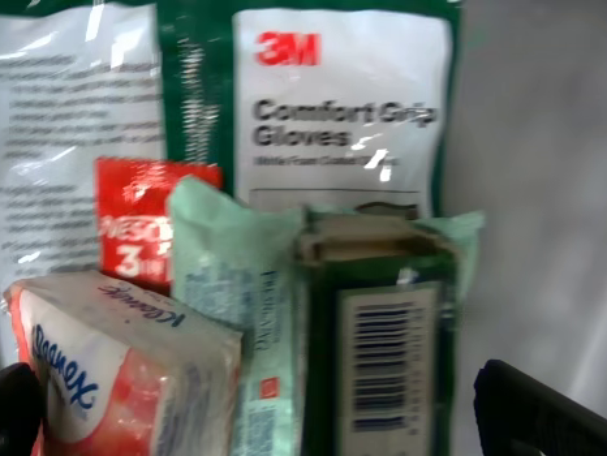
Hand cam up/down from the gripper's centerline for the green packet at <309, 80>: up
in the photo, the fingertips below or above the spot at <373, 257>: below
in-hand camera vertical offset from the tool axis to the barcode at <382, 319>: 1 inch up
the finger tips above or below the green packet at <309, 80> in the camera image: below
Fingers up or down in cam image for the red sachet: up
